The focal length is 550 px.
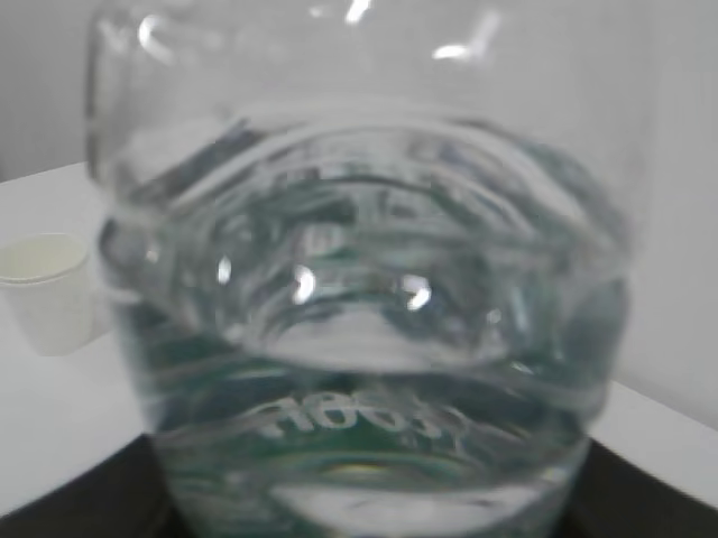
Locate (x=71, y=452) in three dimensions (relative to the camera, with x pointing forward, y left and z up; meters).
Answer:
(0.399, 0.209, -0.146)

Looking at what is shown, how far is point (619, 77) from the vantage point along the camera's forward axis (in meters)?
0.39

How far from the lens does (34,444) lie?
40.1 centimetres

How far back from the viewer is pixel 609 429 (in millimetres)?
454

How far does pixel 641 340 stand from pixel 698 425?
0.280 feet

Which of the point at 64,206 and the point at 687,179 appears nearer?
the point at 687,179

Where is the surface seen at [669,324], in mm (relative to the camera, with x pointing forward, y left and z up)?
(451, -250, -61)

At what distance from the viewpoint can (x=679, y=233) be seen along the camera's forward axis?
0.41m

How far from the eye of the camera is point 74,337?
475 mm

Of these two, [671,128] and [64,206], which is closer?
[671,128]

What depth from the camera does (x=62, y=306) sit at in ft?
1.47

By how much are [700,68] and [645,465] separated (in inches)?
11.43

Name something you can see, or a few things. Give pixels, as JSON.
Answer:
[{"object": "Yibao mineral water", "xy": [359, 325]}]

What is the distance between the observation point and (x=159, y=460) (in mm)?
75

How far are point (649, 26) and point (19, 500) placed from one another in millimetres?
520

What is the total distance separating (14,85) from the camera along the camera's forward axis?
0.81m

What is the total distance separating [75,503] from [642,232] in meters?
0.45

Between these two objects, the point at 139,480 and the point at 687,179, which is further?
the point at 687,179
